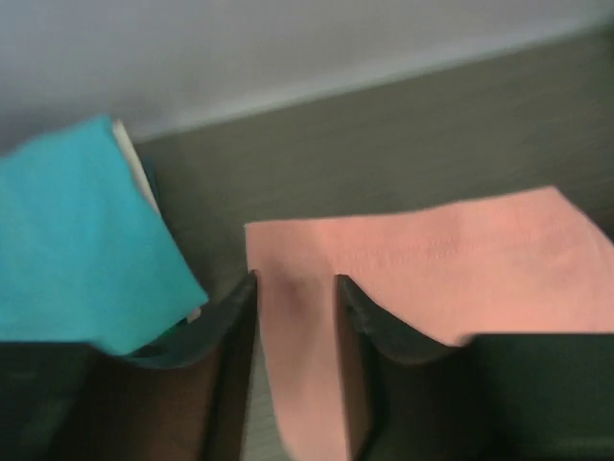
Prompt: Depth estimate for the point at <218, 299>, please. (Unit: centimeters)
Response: 40.2 cm

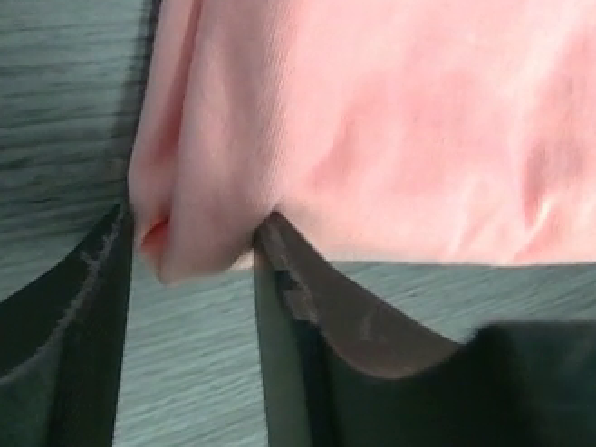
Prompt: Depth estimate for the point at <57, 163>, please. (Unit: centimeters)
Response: 13.6 cm

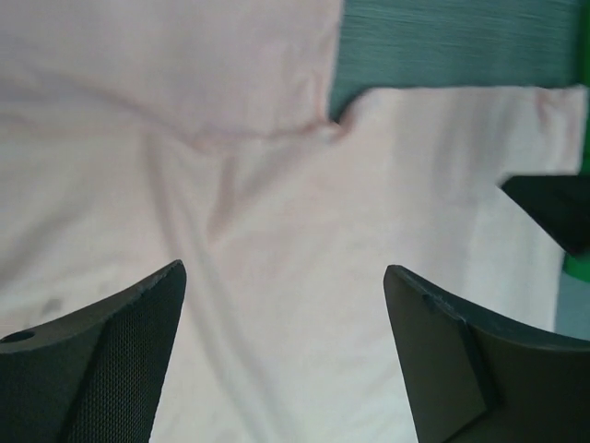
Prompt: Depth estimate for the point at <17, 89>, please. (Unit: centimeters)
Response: 19.2 cm

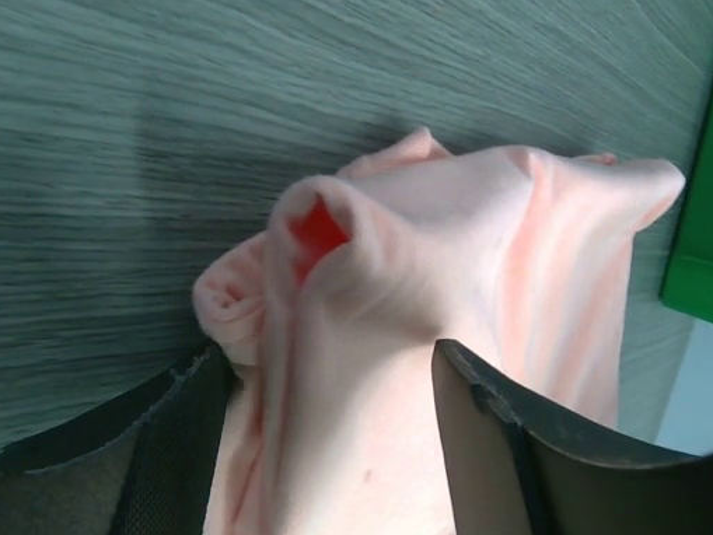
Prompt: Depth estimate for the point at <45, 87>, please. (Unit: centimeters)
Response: 10.5 cm

